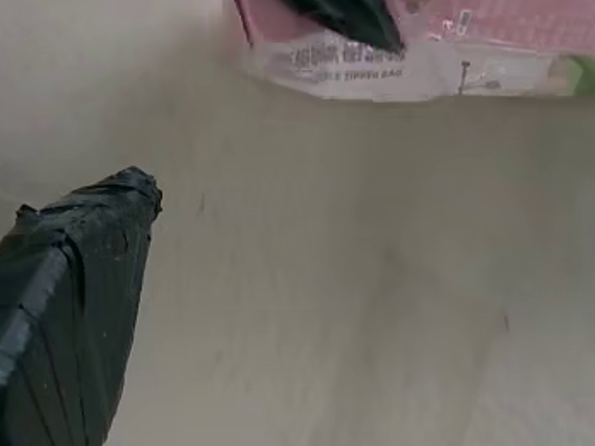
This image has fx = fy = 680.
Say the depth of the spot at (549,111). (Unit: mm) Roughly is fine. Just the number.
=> 252
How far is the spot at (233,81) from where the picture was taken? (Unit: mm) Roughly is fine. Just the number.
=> 243
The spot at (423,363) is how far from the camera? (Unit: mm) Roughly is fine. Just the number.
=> 219
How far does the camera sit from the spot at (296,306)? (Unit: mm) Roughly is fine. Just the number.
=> 220
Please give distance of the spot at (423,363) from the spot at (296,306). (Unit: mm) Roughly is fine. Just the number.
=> 44
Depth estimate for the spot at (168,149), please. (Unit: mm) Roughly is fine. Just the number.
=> 233
